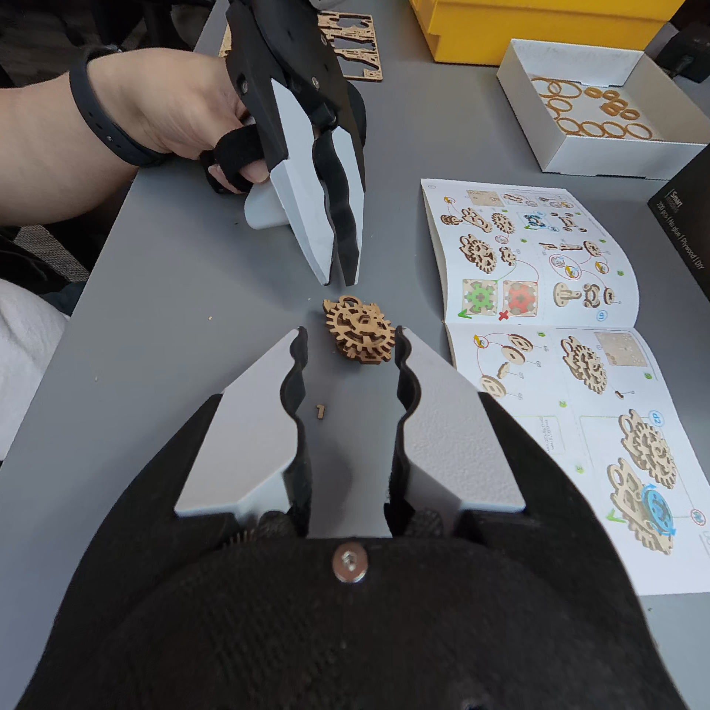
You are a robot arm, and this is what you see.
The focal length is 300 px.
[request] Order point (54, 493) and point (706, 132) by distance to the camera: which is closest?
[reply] point (54, 493)
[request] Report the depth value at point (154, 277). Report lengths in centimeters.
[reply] It's roughly 20.4 centimeters from the lens.
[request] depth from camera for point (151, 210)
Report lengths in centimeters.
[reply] 22.8 centimeters, roughly.
